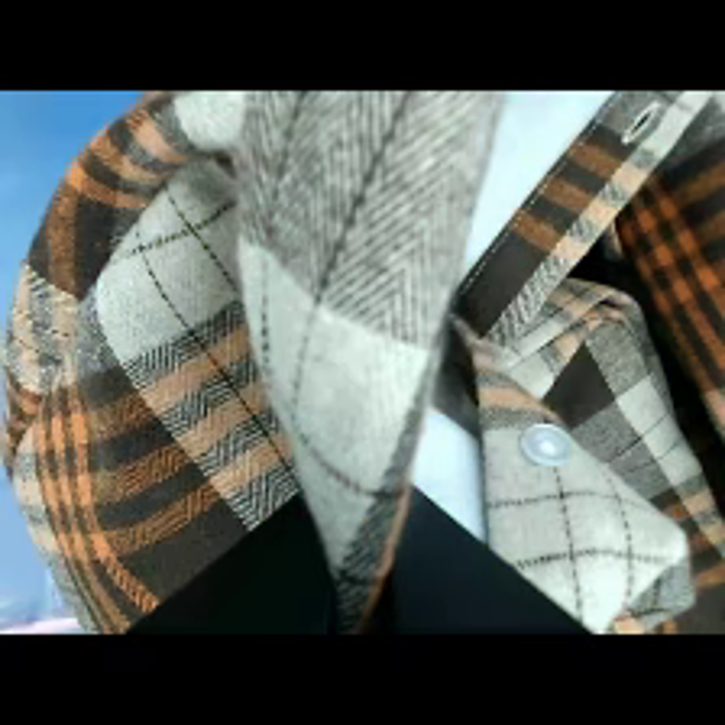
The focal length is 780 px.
What's the distance from my viewpoint to the spot at x=37, y=205? Answer in a sentence.
=> The camera sees the spot at x=37, y=205 at a depth of 353 millimeters.
How much distance separates the camera from the spot at x=24, y=169? Answer in a sentence.
=> The estimated depth of the spot at x=24, y=169 from the camera is 350 millimeters.
Estimate the distance from the camera to the spot at x=40, y=131. Answer in a sentence.
=> Measured from the camera, the spot at x=40, y=131 is 347 millimeters away.
what is distance between the spot at x=40, y=131 and the spot at x=24, y=169
Answer in a sentence.
=> The distance separating the spot at x=40, y=131 and the spot at x=24, y=169 is roughly 19 millimeters.
